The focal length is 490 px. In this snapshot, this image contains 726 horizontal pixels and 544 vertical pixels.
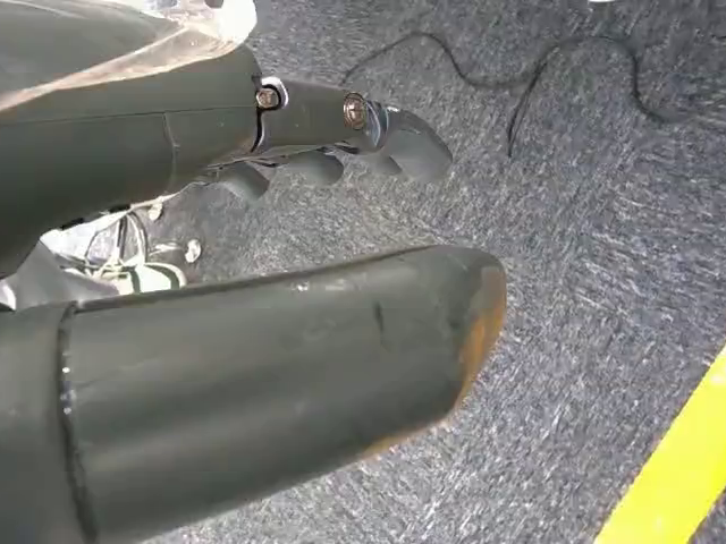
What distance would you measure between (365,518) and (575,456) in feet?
1.02

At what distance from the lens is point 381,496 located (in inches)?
27.91

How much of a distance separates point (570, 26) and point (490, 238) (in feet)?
1.06

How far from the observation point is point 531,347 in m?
0.65

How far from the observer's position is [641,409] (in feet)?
1.87

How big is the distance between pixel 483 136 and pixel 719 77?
0.28 m

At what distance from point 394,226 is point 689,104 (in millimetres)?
414

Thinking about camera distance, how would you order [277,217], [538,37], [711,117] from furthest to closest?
[277,217]
[538,37]
[711,117]

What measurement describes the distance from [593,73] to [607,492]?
20.99 inches

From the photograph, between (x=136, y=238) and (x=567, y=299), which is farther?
(x=136, y=238)

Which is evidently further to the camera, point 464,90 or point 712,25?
point 464,90

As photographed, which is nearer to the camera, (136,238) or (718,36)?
(718,36)

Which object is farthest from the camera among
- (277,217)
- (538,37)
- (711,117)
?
(277,217)

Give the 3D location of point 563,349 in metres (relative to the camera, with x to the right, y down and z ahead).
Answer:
(0.249, 0.098, 0.628)

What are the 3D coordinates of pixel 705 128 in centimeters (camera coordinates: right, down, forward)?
(39.7, -16.8, 59.5)

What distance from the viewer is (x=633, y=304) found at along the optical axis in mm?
596

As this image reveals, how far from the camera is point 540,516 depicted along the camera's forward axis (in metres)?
0.59

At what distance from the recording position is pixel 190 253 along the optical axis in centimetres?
107.7

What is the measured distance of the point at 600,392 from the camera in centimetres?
59.5

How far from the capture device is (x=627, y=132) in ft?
2.10

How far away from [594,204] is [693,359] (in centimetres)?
21.3

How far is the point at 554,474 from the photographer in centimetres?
60.0

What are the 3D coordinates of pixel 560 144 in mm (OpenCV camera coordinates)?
(268, -174, 683)
